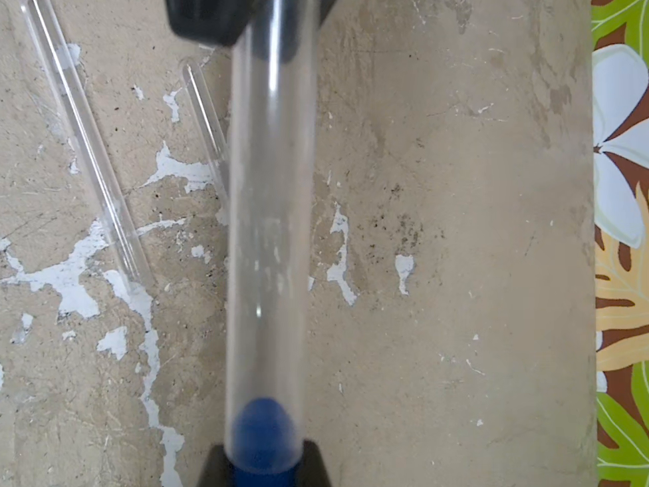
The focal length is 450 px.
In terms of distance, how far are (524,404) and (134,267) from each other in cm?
40.8

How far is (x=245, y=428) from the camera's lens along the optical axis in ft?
0.266

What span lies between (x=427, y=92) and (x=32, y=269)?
0.318 meters

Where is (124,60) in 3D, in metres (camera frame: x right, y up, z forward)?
(-0.109, 0.093, 0.225)

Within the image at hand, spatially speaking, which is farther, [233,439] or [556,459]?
[556,459]

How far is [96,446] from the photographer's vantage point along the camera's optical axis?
0.734 ft

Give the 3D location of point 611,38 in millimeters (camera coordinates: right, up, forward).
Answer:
(343, 235, 595)

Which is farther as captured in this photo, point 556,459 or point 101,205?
point 556,459

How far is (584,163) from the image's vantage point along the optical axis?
1.843ft

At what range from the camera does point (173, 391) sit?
0.250 metres

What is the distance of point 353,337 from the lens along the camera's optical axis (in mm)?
336

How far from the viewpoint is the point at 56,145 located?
20.5 cm

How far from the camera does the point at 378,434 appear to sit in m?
0.354

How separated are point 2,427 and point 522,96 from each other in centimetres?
49.6

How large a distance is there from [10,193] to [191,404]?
0.145m

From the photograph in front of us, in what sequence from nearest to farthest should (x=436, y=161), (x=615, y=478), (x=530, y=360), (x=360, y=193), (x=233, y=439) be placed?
(x=233, y=439)
(x=360, y=193)
(x=436, y=161)
(x=530, y=360)
(x=615, y=478)

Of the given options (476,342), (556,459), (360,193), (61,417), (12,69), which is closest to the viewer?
(12,69)

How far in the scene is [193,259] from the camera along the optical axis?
25.5 cm

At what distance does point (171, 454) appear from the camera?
250 mm

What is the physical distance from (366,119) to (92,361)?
241 millimetres

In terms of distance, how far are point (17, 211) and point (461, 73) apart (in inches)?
14.41

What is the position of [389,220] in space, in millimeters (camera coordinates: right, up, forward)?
(47, 18, 358)

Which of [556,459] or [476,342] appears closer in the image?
[476,342]
